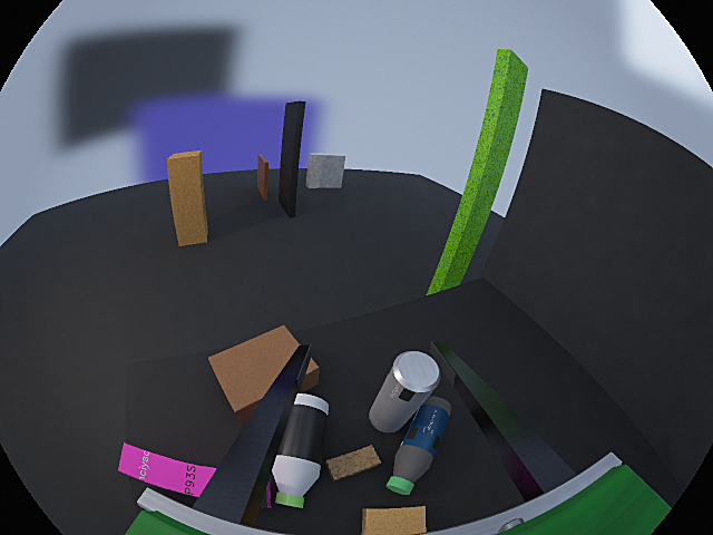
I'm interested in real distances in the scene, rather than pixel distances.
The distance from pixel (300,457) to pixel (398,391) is 127 millimeters.
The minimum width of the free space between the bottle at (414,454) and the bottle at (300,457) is 78 millimeters.
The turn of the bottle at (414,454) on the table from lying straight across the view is 60°.
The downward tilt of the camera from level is 33°.
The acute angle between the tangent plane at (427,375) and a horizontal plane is 0°.
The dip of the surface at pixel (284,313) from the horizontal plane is 0°.
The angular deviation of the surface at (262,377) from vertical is 90°.
